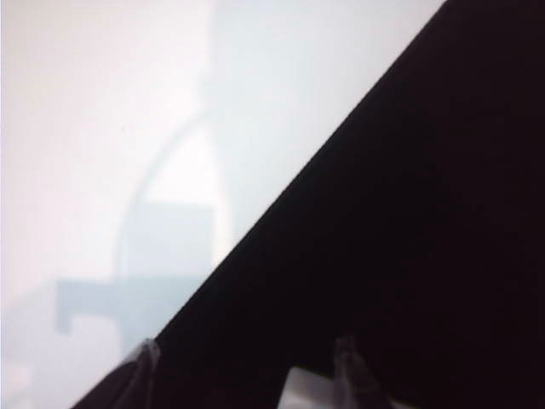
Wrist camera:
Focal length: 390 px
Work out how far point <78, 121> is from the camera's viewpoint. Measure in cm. approximately 14.2 cm
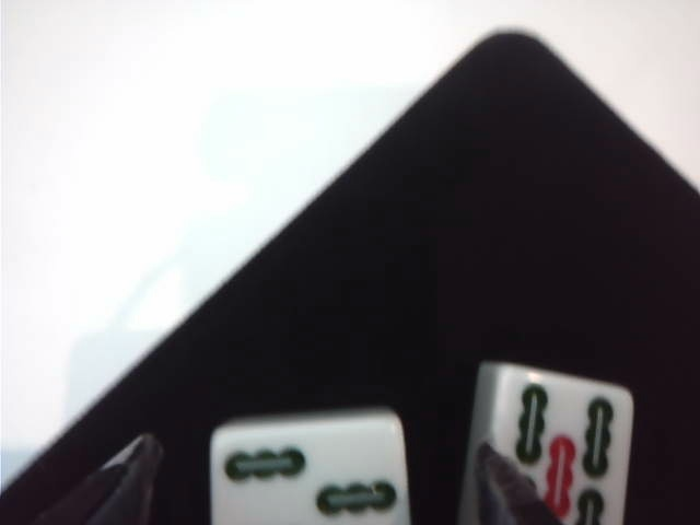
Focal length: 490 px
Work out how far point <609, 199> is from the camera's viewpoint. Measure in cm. approximately 15.1 cm
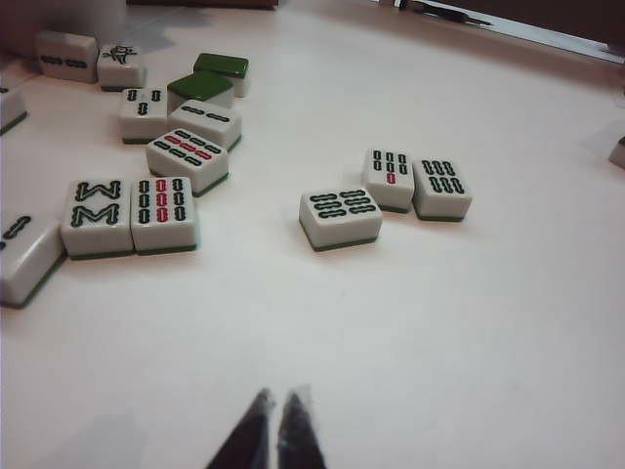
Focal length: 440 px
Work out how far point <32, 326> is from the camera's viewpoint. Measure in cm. approximately 21.7 cm
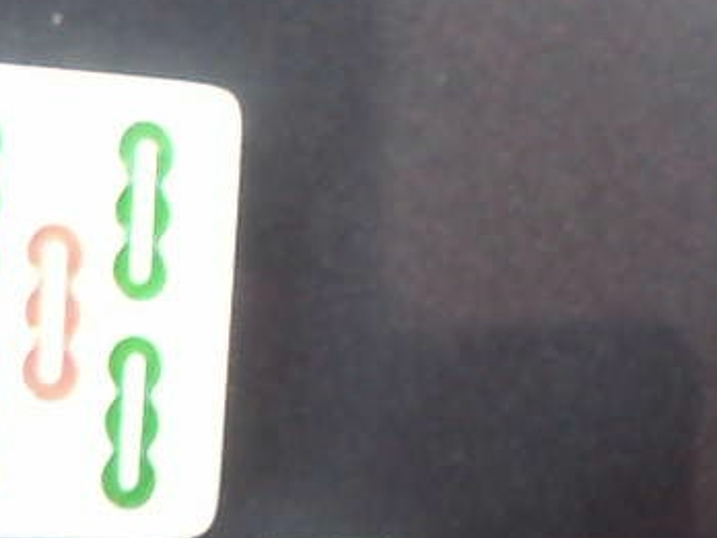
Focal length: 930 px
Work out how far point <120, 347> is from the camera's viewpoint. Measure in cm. approximately 8.9 cm
